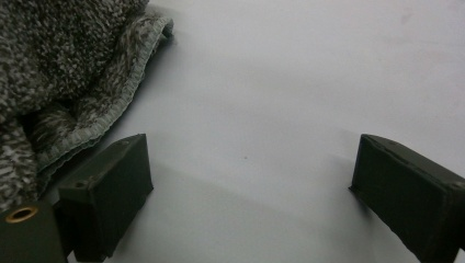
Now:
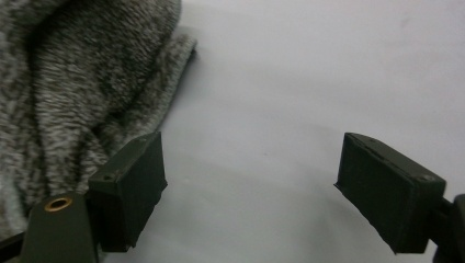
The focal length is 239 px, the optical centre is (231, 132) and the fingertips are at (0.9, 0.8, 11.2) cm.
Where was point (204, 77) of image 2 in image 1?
[180, 65]
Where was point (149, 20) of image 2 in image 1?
out of view
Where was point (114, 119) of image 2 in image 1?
[61, 108]
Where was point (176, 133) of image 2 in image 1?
[142, 127]
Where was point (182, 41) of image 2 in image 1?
[153, 18]
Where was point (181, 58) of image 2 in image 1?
[151, 39]
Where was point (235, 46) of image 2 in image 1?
[217, 32]
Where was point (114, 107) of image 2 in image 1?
[62, 93]
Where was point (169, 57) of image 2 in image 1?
[135, 36]
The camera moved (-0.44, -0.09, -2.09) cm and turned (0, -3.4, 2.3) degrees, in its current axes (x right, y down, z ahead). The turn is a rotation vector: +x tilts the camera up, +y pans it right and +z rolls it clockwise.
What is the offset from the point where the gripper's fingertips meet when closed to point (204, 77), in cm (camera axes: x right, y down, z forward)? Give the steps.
Match in image 1: (180, 65)
Lens distortion: small
Without the rotation = (180, 65) rotated by (0, 3.4, -2.3) degrees = (192, 68)
Shift in x = 192 - 204 = -12 px
Pixels from centre = 192 - 231 = -39 px
Depth = (focal length × move right - pixels from centre × move ahead) / shift = (239 × (-0.44) - (-39) × (-2.09)) / (-12) = (-105.16 - 81.51) / (-12) = -186.67 / (-12) = 15.6 cm
Right of the camera = (x - centre x) × depth / focal length = (204 - 231) × 15.6 / 239 = -1.8 cm
Down from the camera = (y - centre y) × depth / focal length = (77 - 132) × 15.6 / 239 = -3.6 cm
From the fingertips = (right, down, depth) - fingertips = (-1.8, -3.6, 15.6) - (0.9, 0.8, 11.2) = (-2.7, -4.4, 4.4) cm
Between the fingers? no
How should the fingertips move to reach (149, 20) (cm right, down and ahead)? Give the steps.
Match in image 1: out of view, so can't triangulate
Depth by eye ≈ 12.7 cm
Right of the camera = (x - centre x) × depth / focal length = (149 - 231) × 12.7 / 239 = -4.4 cm
Down from the camera = (y - centre y) × depth / focal length = (20 - 132) × 12.7 / 239 = -6.0 cm
From the fingertips = (right, down, depth) - fingertips = (-4.4, -6.0, 12.7) - (0.9, 0.8, 11.2) = (-5.3, -6.8, 1.5) cm
Between the fingers? no
